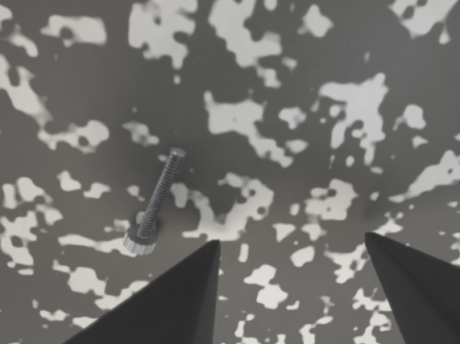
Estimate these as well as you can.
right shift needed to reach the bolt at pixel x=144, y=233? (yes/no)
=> No.
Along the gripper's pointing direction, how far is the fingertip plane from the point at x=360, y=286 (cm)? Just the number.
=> 0.9
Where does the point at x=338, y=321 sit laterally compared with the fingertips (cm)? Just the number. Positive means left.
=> -2.0
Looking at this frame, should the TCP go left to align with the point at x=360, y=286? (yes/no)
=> No.
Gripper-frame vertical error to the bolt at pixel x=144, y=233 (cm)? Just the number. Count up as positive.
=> 0.5
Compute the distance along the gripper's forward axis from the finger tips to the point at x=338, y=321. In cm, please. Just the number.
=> 0.9
